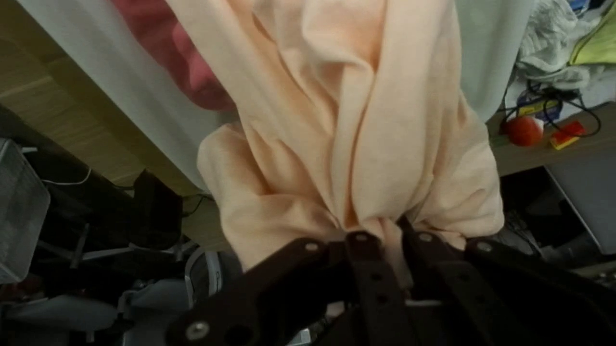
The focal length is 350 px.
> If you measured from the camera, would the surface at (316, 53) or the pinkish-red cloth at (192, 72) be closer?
Of the surface at (316, 53) and the pinkish-red cloth at (192, 72), nearest the camera position is the surface at (316, 53).
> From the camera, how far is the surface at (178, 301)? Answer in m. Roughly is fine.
The scene depth at the surface at (178, 301) is 2.08 m.
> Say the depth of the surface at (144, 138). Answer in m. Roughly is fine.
The z-distance from the camera to the surface at (144, 138) is 0.39 m.
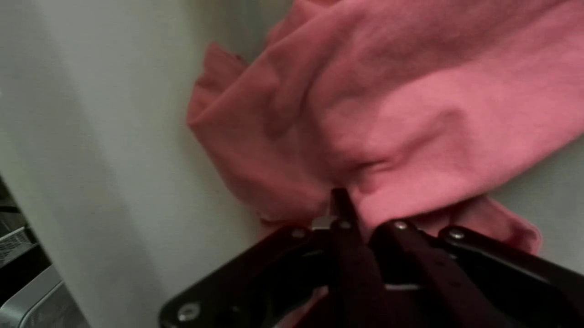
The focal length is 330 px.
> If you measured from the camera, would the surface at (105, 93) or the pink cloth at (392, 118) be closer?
Of the surface at (105, 93) and the pink cloth at (392, 118), nearest the camera position is the surface at (105, 93).
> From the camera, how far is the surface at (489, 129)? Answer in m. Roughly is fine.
The scene depth at the surface at (489, 129) is 0.13 m.
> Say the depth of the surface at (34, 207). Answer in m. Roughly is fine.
The z-distance from the camera to the surface at (34, 207) is 0.09 m.
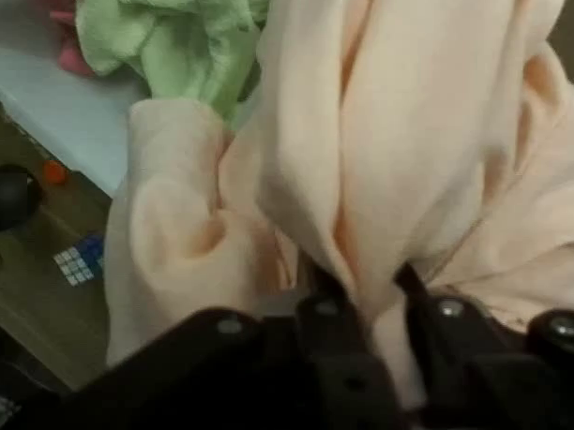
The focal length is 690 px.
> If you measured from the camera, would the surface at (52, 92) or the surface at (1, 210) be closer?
Of the surface at (52, 92) and the surface at (1, 210), nearest the camera position is the surface at (52, 92).
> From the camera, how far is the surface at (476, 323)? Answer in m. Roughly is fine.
The scene depth at the surface at (476, 323) is 0.13 m.
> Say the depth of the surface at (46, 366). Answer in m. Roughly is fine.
The z-distance from the camera to the surface at (46, 366) is 1.25 m.
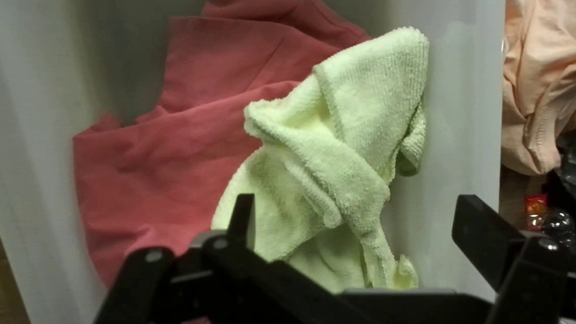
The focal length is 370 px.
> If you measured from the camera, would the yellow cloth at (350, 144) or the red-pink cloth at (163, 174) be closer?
Of the yellow cloth at (350, 144) and the red-pink cloth at (163, 174), nearest the camera position is the yellow cloth.
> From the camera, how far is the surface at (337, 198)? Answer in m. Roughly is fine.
The scene depth at the surface at (337, 198) is 0.21 m.
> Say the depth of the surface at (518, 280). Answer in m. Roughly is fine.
The z-distance from the camera to the surface at (518, 280) is 0.09 m.
